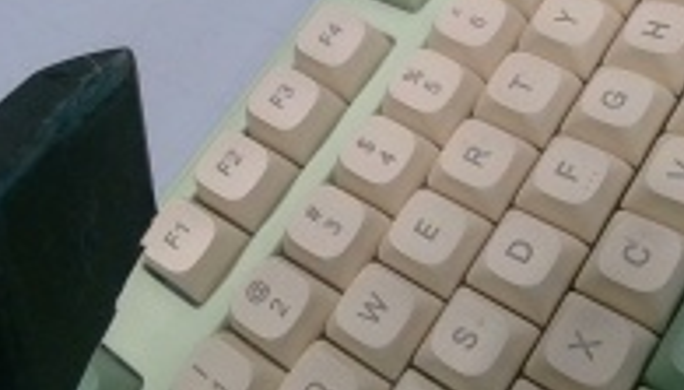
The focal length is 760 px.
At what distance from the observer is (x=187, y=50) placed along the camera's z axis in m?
0.252

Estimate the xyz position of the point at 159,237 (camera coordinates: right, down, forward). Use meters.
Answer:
(-0.039, 0.009, 0.167)

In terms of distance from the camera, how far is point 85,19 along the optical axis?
280 millimetres

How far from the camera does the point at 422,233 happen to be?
0.152 m

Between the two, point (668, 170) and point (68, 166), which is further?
point (668, 170)

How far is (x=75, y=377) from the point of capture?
0.282 feet

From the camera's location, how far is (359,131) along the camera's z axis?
16.4cm

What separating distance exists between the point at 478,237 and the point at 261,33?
0.397 feet

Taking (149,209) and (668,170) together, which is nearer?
(149,209)

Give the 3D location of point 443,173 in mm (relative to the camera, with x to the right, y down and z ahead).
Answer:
(21, -4, 156)

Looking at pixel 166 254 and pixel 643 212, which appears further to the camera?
pixel 166 254

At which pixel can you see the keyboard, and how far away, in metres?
[524,159], 0.154 metres

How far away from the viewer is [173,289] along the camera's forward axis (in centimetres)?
17.1

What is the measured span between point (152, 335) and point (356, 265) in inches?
1.87

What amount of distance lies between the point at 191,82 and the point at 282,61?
0.230ft

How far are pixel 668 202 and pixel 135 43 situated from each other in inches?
7.43

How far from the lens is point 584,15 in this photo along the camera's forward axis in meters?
0.161

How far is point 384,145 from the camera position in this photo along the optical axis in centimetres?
16.1
